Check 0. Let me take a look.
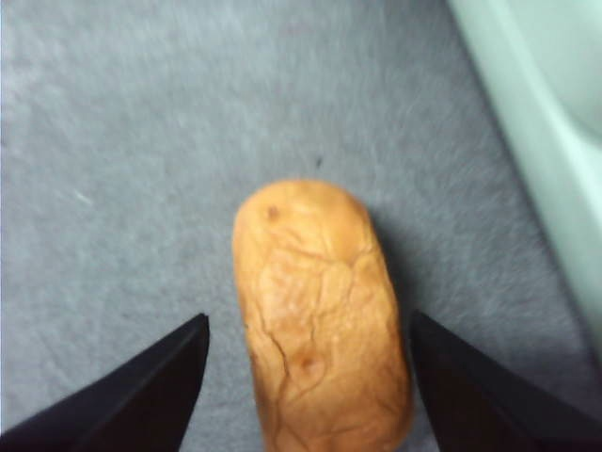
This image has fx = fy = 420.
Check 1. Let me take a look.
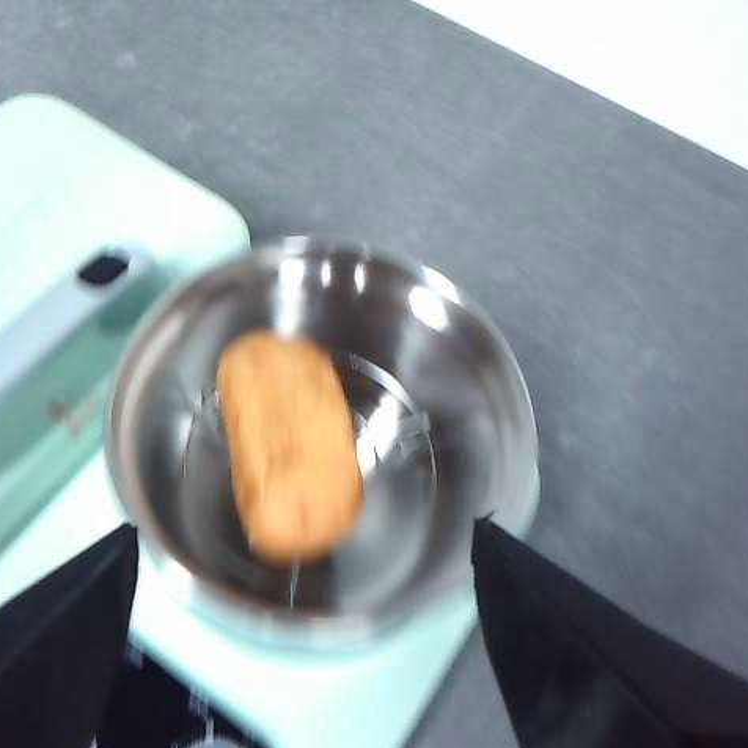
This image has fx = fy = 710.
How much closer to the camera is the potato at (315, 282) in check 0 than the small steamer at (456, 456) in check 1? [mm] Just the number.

186

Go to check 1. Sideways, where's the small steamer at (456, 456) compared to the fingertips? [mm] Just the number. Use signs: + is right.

64

